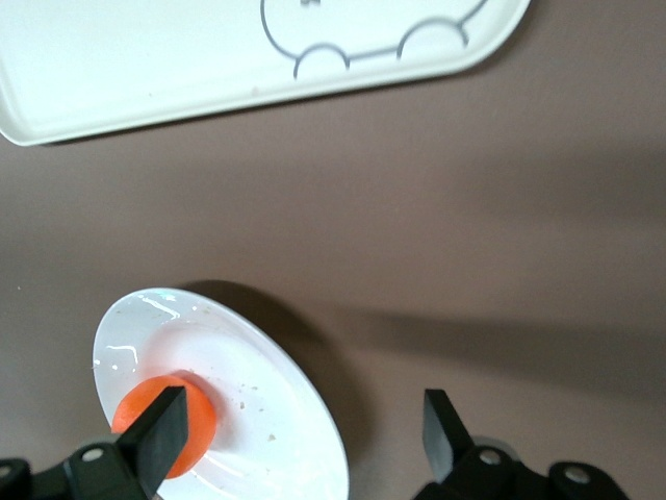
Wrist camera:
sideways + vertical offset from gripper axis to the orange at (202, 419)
8.9 cm left, then 8.3 cm down

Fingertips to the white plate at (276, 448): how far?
Roughly 17.5 cm

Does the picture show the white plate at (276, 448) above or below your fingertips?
Below

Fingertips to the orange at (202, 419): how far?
Roughly 18.0 cm

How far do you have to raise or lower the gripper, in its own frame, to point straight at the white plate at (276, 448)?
10.8 cm down

